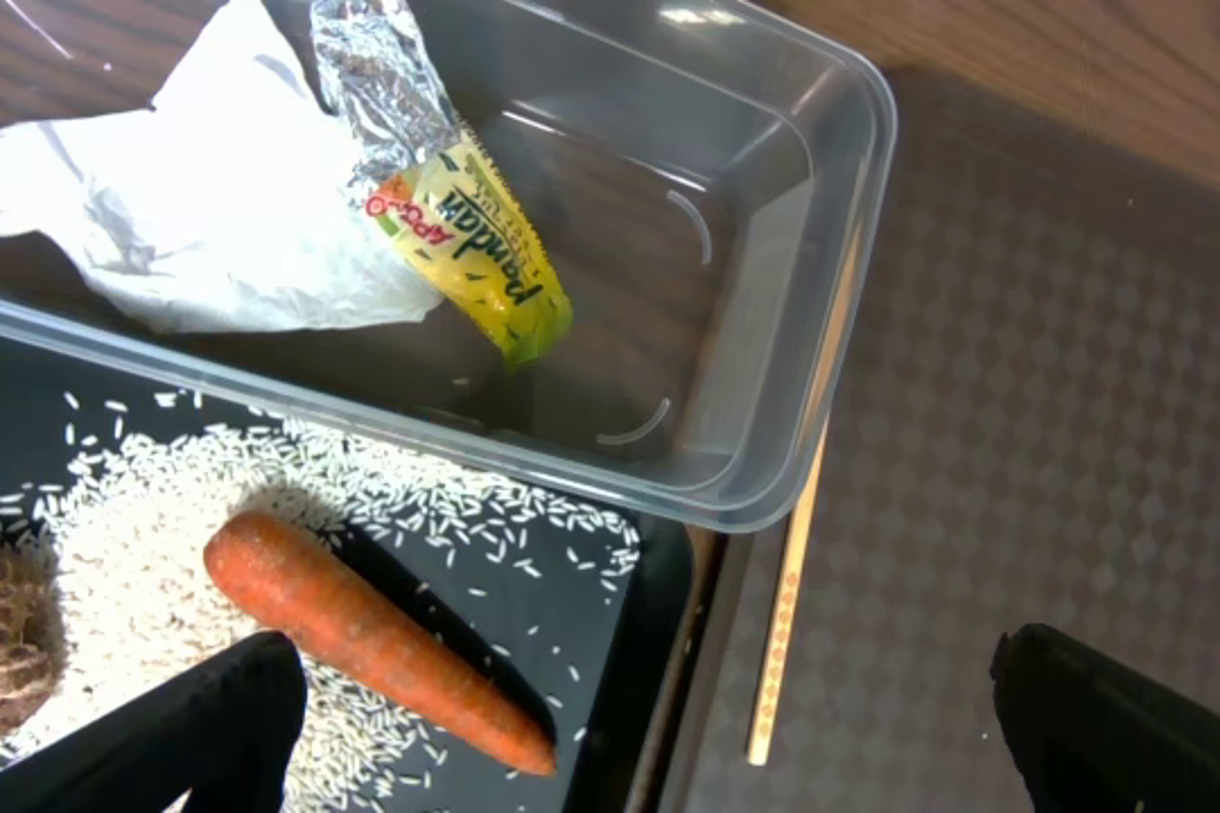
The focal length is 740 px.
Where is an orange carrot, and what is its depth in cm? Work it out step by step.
Location: (308, 597)
Endpoints: (220, 531), (536, 773)
Size in pixels = sqrt((536 - 220)^2 + (773 - 531)^2) = 398 px
True size ≈ 13.0 cm
Distance from the camera = focal length * true size / size in pixels = 740 * 13.0 / 398 = 24.2 cm
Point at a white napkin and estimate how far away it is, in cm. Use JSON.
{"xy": [181, 193], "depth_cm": 23.2}
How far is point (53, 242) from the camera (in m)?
0.227
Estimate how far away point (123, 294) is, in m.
0.222
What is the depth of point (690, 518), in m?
0.181
